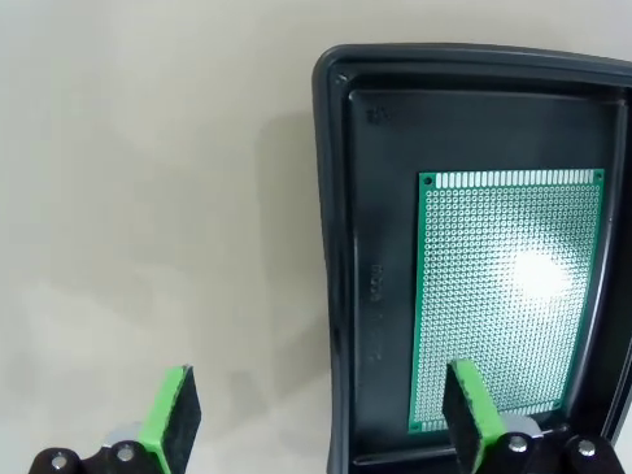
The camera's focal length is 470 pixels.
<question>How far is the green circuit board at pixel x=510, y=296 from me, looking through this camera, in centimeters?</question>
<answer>Roughly 18.1cm.</answer>
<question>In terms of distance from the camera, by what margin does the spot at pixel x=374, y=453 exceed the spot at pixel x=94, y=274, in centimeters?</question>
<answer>I'd say 3.1cm.</answer>
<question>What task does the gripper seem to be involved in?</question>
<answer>It seems to be picking up a flat item from a container or placing it there.</answer>
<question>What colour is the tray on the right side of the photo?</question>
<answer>The tray is black.</answer>
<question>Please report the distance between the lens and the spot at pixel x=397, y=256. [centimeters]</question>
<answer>Close to 17.2cm.</answer>
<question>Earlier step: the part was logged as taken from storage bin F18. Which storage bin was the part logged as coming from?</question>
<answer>The part was logged as coming from storage bin F18.</answer>
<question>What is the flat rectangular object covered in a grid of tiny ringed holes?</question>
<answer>It is a perforated prototyping circuit board.</answer>
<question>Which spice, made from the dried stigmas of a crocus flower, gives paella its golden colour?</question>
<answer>Saffron</answer>
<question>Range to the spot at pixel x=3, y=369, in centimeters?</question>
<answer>It's about 18.8cm away.</answer>
